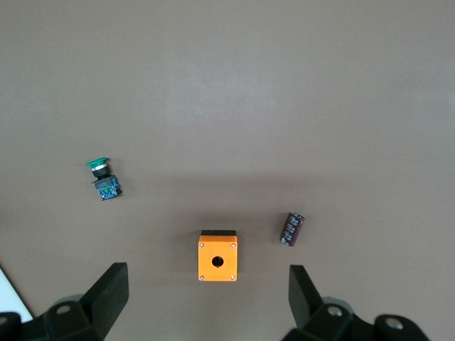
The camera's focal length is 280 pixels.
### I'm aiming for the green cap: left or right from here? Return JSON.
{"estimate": "left"}

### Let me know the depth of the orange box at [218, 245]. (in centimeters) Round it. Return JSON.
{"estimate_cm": 51}

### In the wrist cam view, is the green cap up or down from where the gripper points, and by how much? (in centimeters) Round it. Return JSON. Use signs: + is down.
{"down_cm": -4}

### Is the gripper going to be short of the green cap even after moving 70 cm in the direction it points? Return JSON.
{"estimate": false}

